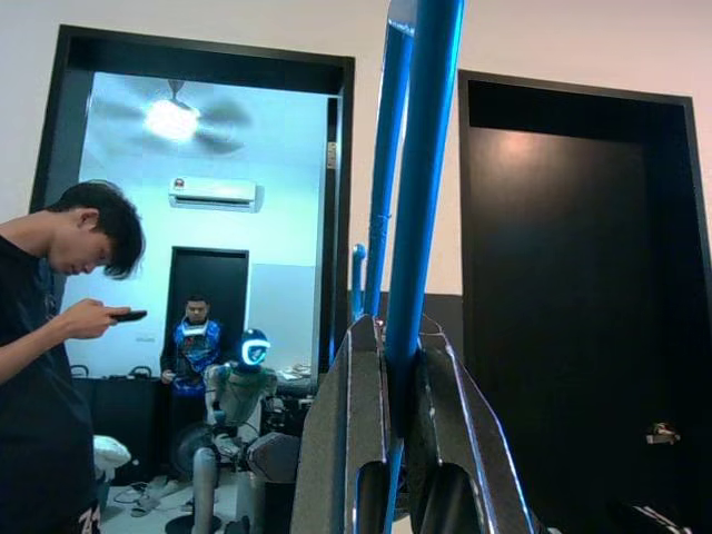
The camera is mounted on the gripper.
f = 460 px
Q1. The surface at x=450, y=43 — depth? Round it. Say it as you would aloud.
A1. Seven centimetres

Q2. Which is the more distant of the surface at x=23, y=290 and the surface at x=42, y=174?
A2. The surface at x=42, y=174

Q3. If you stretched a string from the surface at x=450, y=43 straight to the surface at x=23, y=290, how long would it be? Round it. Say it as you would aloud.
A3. One hundred four centimetres

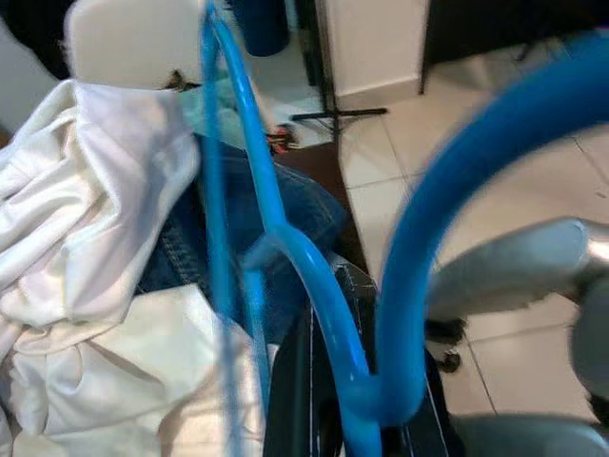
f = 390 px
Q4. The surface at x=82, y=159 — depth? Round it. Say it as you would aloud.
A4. Twenty-five centimetres

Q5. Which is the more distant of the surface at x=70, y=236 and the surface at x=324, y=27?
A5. The surface at x=324, y=27

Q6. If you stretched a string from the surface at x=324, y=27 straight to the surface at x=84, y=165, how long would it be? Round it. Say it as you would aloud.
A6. One hundred centimetres

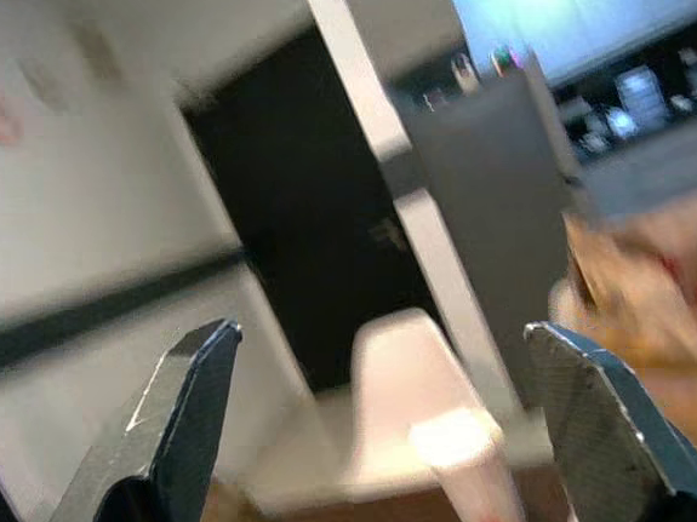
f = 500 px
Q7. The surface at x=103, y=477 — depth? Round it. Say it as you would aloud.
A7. Seven centimetres

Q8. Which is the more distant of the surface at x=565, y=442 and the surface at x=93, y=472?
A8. The surface at x=565, y=442

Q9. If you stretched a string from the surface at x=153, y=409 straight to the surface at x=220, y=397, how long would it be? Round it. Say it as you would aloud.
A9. Two centimetres

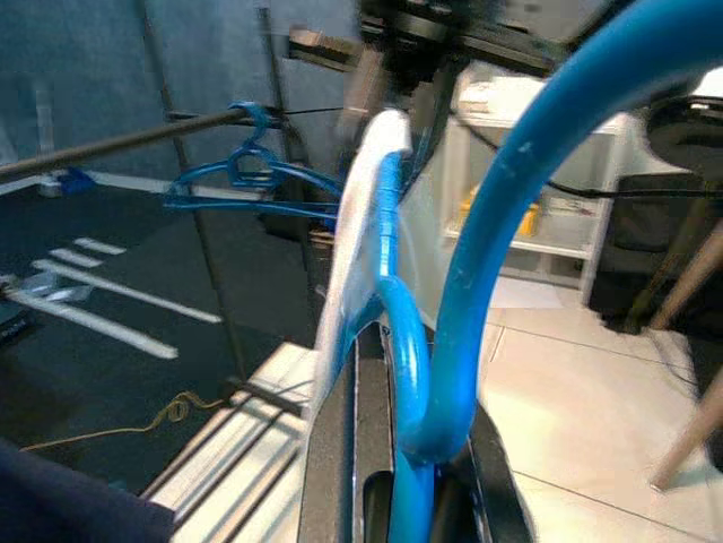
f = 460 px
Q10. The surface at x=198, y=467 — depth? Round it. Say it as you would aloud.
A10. One hundred nine centimetres

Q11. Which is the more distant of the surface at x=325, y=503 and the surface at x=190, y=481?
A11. The surface at x=190, y=481

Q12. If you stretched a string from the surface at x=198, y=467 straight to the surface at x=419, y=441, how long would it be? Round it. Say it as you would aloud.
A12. One hundred nineteen centimetres

